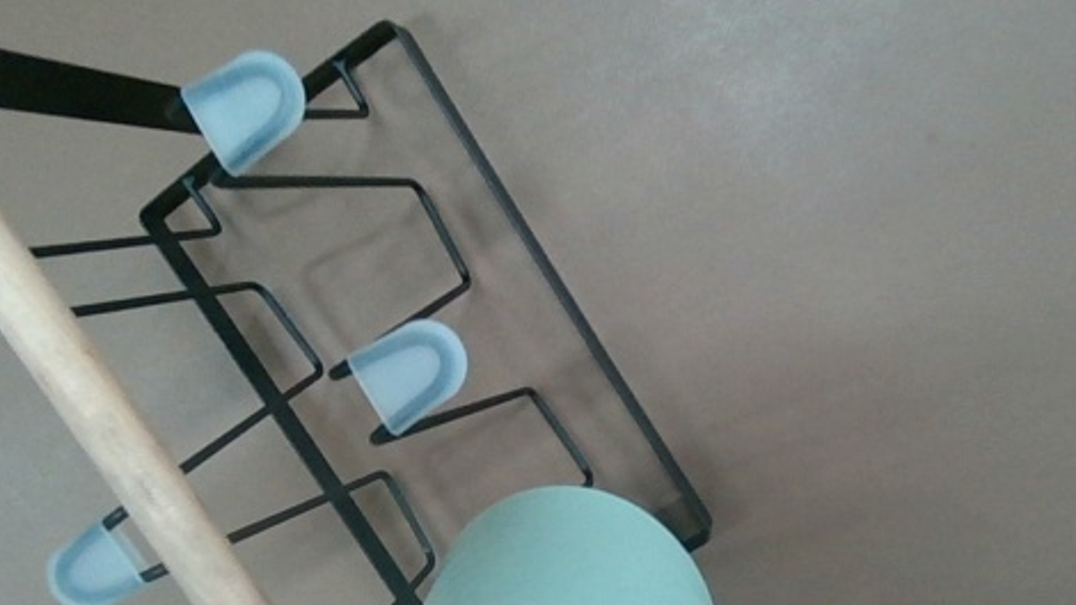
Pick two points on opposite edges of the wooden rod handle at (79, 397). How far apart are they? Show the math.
Actual span: about 1.4 cm
Opposite edges: (57, 413), (111, 375)
Span in pixels = sqrt((111 - 57)^2 + (413 - 375)^2) = 66 px
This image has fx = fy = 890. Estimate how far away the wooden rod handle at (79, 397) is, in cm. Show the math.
Depth = focal length * actual span / span in pixels = 890 * 1.4 / 66 = 18.9 cm
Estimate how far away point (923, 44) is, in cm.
30.0
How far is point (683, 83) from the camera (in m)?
0.315
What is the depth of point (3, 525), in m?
0.409
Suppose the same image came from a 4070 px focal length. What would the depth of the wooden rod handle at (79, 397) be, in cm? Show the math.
Depth = focal length * actual span / span in pixels = 4070 * 1.4 / 66 = 86.3 cm
